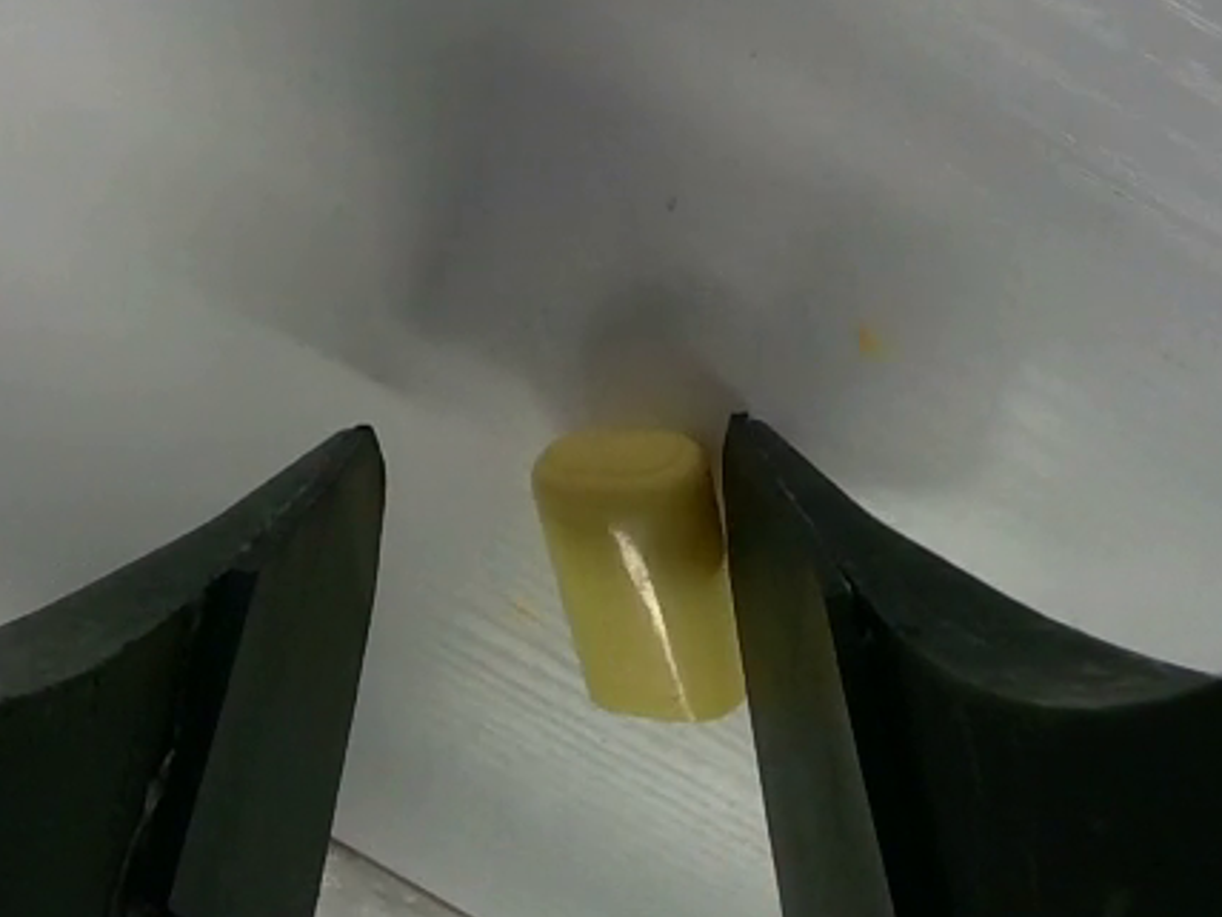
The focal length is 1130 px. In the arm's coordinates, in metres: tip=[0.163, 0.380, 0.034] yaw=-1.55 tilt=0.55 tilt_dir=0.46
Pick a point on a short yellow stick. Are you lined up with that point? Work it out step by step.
Short yellow stick: at (643, 567)
Spot straight below the gripper: (552, 446)
Offset right in the image ≈ 0.013 m
Offset up in the image ≈ -0.013 m
Image right, in the arm's axes = (cos(yaw), sin(yaw)) = (cos(-1.55), sin(-1.55)) = (0.021, -1.000)
Image up, in the arm's axes = (-sin(yaw), cos(yaw)) = (1.000, 0.021)
Move = offset right × image right + offset up × image up = 0.013 × (0.021, -1.000) + (-0.013) × (1.000, 0.021) = (-0.013, -0.013) m
Target = tip + move = (0.163, 0.380) + (-0.013, -0.013) = (0.150, 0.367) m
Length of the move = √((-0.013)² + (-0.013)²) = 0.018 m
Lined up (within 0.02 m)? 0.018 < 0.02, so yes
